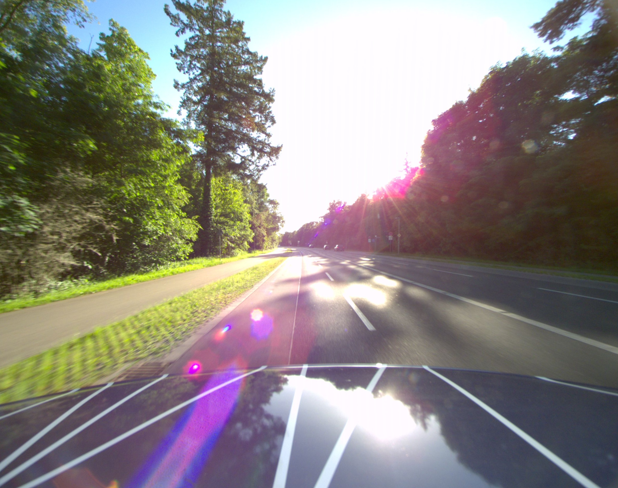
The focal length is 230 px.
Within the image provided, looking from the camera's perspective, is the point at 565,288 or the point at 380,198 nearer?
the point at 565,288

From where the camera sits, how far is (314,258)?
89.1 feet

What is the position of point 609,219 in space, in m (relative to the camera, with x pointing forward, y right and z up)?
(12.33, 15.56, 1.25)

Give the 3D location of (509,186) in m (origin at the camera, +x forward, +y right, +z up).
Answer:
(21.61, 18.25, 5.19)

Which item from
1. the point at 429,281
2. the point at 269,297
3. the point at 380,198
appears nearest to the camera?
the point at 269,297

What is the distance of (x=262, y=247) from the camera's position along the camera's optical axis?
5221 cm

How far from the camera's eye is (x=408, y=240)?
1365 inches

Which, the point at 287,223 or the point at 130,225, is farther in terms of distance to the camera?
the point at 287,223

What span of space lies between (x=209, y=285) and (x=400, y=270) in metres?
10.5

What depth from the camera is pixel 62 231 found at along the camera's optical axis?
714cm

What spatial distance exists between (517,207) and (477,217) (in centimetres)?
279

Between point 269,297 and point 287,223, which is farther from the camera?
point 287,223

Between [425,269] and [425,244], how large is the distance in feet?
62.2

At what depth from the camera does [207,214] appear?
22820mm

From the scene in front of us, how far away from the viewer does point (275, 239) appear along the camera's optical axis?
7458 centimetres

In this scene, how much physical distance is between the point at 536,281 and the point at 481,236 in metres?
13.9

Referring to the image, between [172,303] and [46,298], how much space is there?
4255mm

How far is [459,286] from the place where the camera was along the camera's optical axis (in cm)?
863

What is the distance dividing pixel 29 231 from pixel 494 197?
85.9 feet

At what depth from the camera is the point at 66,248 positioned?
7.26 metres

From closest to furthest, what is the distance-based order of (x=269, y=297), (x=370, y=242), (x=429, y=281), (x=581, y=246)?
(x=269, y=297), (x=429, y=281), (x=581, y=246), (x=370, y=242)

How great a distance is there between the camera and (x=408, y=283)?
373 inches

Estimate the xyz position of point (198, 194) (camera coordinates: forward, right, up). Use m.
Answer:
(29.23, -13.98, 6.23)
